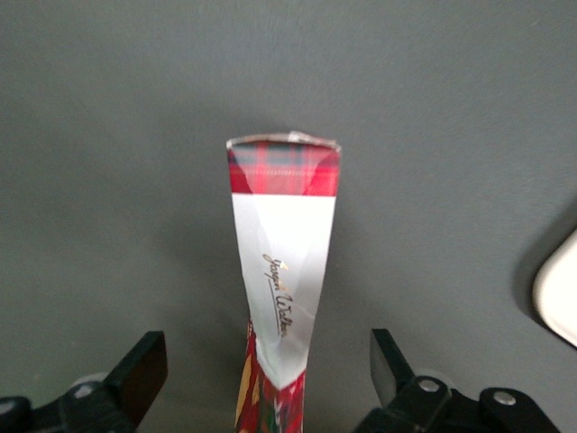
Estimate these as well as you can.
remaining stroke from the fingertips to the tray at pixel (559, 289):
6.4cm.
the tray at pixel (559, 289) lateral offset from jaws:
Right by 18.9cm.
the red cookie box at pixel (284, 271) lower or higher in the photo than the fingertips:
Higher.
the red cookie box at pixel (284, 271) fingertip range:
5.5cm.
